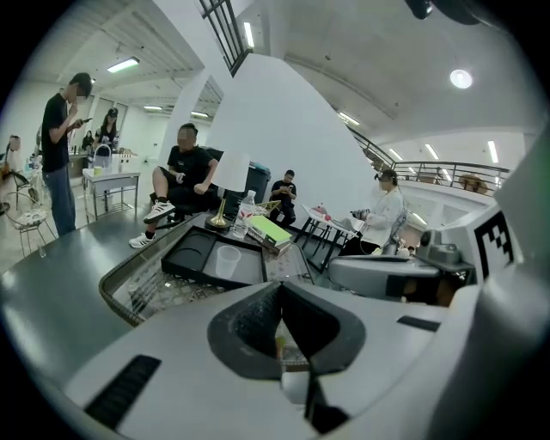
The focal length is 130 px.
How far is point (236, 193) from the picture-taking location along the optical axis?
77.64 inches

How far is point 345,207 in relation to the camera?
283.2cm

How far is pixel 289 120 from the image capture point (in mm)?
2229

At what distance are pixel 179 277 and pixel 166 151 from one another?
231.2 cm

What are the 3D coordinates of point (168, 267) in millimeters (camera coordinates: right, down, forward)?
(-286, 126, 272)

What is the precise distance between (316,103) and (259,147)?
1582 millimetres

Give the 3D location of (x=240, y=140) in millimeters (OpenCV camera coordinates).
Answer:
(-726, -1595, 2315)

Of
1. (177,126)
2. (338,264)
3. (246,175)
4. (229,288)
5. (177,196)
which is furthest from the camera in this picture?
(177,126)

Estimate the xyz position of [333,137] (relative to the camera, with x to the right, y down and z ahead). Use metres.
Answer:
(1.204, -1.751, 2.369)

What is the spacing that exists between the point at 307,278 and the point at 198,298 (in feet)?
1.34

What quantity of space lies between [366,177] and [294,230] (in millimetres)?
2174

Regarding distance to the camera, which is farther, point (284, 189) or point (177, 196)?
point (284, 189)

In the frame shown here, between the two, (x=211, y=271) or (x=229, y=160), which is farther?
(x=229, y=160)

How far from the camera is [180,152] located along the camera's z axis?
42.91 inches

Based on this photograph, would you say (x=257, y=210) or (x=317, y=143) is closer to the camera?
(x=257, y=210)

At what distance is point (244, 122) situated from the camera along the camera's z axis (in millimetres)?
2212

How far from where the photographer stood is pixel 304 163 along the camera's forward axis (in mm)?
2507

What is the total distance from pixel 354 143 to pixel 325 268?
8.940 feet

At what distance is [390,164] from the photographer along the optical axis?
399.9cm

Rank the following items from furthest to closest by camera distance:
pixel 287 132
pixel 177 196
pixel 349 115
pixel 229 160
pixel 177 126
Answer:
pixel 349 115, pixel 287 132, pixel 177 126, pixel 177 196, pixel 229 160

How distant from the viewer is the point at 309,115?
7.239 feet

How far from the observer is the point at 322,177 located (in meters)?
2.61

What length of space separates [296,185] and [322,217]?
1.28m
